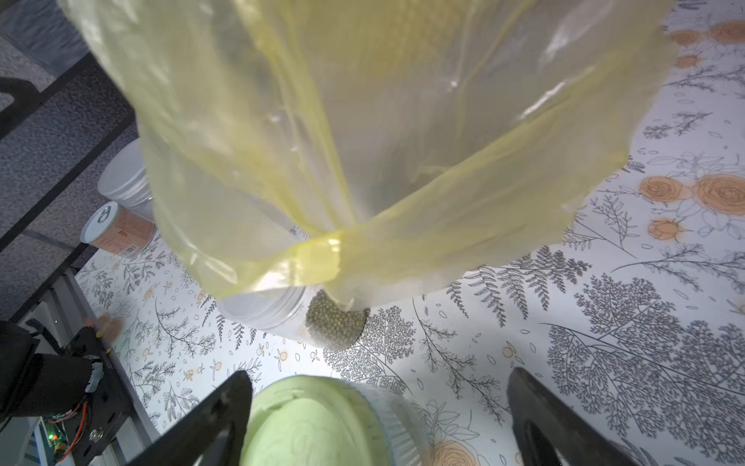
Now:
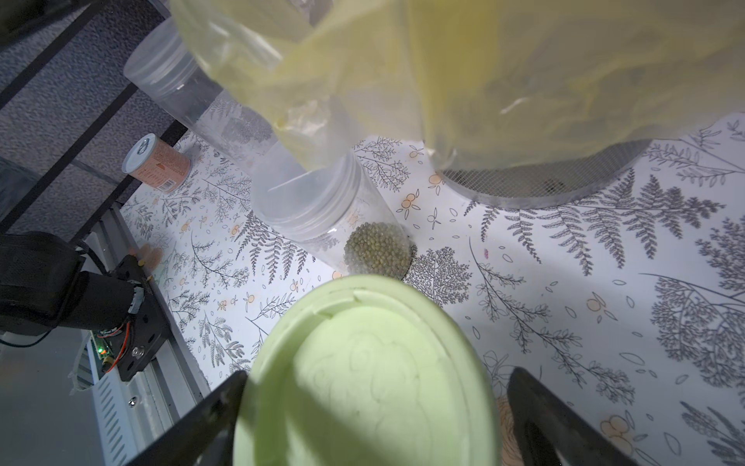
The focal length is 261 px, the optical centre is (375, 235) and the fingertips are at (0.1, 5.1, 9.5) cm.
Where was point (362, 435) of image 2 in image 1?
out of view
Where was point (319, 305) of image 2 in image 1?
[267, 403]
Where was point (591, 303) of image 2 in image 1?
[506, 350]
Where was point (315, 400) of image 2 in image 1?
out of view
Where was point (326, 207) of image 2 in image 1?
[281, 302]
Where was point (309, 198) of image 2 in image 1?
[265, 300]
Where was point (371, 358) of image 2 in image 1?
[307, 442]
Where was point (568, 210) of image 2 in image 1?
[486, 271]
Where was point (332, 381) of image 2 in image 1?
[279, 463]
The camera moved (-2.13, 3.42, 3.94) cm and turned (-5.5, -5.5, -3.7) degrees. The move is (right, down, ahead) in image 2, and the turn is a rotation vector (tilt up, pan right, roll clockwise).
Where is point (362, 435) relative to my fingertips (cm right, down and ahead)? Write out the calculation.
Same point in image 1: out of view, so can't triangulate
Depth by eye ≈ 7.7 cm
Right of the camera ≈ -0.4 cm
Down from the camera ≈ 5.5 cm
Offset = (right, down, depth) − fingertips = (-0.4, 5.5, 7.7) − (0.1, 5.1, 9.5) = (-0.5, 0.4, -1.8) cm
Between the fingers? yes
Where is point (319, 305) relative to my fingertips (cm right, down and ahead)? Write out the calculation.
Same point in image 1: (267, 403)
Lens distortion: small, but non-square pixels can throw off triangulation
Depth by eye ≈ 9.0 cm
Right of the camera = (x − centre x) × depth / focal length = (319 − 375) × 9.0 / 261 = -1.9 cm
Down from the camera = (y − centre y) × depth / focal length = (305 − 235) × 9.0 / 261 = 2.4 cm
Offset = (right, down, depth) − fingertips = (-1.9, 2.4, 9.0) − (0.1, 5.1, 9.5) = (-2.0, -2.7, -0.5) cm
Between the fingers? no
